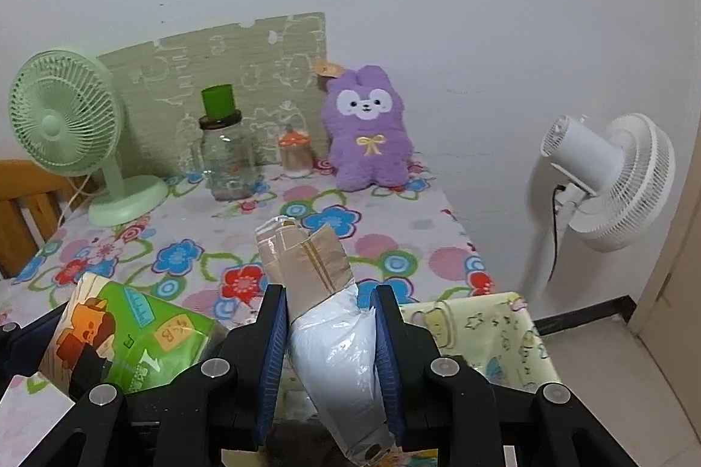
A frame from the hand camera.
After an up-down flip of the picture, where would the purple plush bunny sit relative to the white fan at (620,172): left or right?
A. right
B. left
-> B
After the wrist spins the camera half a turn around its viewing axis, where would the purple plush bunny be relative to the white fan: right or left?
A. right
B. left
-> A
